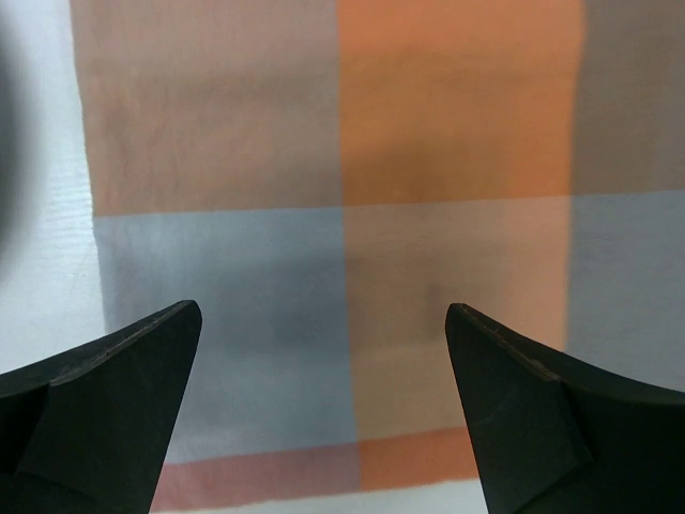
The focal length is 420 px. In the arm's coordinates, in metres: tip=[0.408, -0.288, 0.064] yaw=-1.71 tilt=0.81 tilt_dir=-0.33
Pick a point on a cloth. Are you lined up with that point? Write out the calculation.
Cloth: pixel (324, 170)
Where the gripper would land if lowered vertically: (310, 296)
Gap right in the image ≈ 0.005 m
Gap up in the image ≈ 0.053 m
Image right, in the arm's axes = (cos(yaw), sin(yaw)) = (cos(-1.71), sin(-1.71)) = (-0.139, -0.990)
Image up, in the arm's axes = (-sin(yaw), cos(yaw)) = (0.990, -0.139)
Move = gap right · image right + gap up · image up = 0.005 · (-0.139, -0.990) + 0.053 · (0.990, -0.139) = (0.052, -0.012) m
Target = tip + move = (0.408, -0.288) + (0.052, -0.012) = (0.460, -0.300) m
Length of the move = √(0.052² + (-0.012)²) = 0.053 m
Lined up (within 0.02 m)? 0.053 ≥ 0.02, so no
